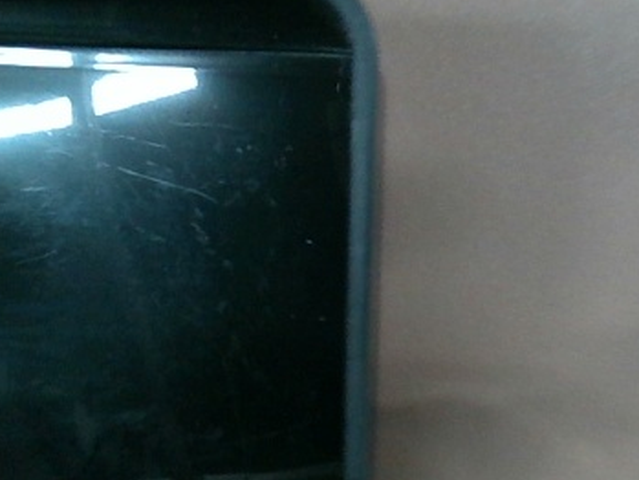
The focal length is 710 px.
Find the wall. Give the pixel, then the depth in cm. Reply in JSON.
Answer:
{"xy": [359, 268], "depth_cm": 22.3}

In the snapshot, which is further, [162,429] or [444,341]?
[162,429]

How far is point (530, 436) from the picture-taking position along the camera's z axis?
23.4 centimetres

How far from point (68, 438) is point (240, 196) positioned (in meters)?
0.111

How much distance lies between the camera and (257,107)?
0.229m

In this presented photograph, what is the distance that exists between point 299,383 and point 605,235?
0.372 ft

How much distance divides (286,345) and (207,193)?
57 mm

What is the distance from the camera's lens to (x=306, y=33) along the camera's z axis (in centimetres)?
22.1

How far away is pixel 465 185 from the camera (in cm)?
22.2

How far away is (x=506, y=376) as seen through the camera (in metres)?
0.232

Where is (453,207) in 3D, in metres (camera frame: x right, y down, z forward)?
(0.043, -0.010, 0.224)

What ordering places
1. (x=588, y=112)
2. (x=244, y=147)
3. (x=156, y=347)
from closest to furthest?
(x=588, y=112) → (x=244, y=147) → (x=156, y=347)

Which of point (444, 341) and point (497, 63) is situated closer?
point (497, 63)

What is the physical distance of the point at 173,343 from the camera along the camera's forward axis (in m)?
0.252

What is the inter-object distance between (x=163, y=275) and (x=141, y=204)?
0.98 inches

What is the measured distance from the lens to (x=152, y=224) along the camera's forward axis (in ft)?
0.802

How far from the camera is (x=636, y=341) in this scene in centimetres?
22.0

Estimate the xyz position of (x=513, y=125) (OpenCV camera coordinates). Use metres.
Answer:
(0.060, -0.036, 0.215)
